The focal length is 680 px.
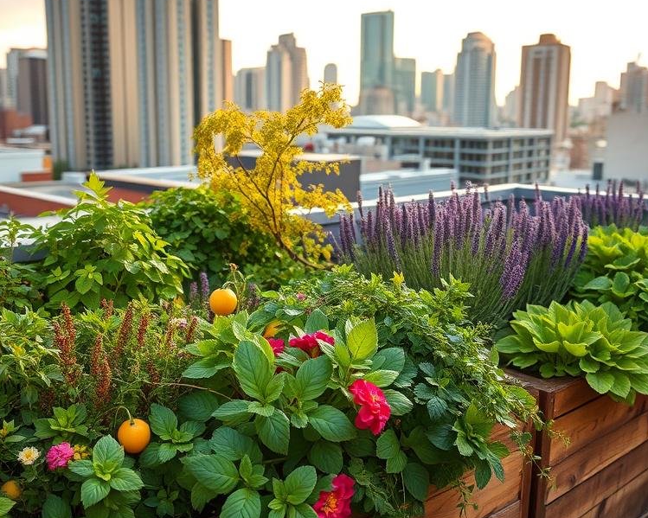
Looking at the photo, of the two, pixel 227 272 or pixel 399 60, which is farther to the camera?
pixel 399 60

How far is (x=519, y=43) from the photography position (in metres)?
57.0

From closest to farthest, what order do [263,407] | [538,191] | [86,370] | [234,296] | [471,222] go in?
[263,407]
[86,370]
[234,296]
[471,222]
[538,191]

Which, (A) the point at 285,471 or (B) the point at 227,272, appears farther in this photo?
(B) the point at 227,272

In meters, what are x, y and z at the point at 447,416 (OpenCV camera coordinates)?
(0.27, 0.34, 1.49)

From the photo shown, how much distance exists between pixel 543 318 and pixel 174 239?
4.77 feet

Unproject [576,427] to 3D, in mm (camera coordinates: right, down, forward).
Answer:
(727, 485, 1997)

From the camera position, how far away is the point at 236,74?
57769 millimetres

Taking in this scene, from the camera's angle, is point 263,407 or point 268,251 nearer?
point 263,407

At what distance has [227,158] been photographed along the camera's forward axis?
3.19 m

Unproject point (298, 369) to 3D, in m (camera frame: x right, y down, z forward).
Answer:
(-0.05, 0.23, 1.40)

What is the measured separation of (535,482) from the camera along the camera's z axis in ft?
6.35

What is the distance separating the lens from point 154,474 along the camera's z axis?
135 centimetres

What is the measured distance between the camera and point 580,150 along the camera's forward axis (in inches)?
2539

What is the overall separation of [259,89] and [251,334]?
53.7m

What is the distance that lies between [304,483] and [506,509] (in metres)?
0.80

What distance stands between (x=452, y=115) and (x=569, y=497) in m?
70.8

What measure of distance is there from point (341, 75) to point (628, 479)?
6.94 feet

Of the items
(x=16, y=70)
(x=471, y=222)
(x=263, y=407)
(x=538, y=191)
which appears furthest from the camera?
(x=16, y=70)

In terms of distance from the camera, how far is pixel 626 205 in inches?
143

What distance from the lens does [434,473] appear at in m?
1.50

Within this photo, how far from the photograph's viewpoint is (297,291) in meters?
1.97

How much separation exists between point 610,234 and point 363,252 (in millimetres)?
1222
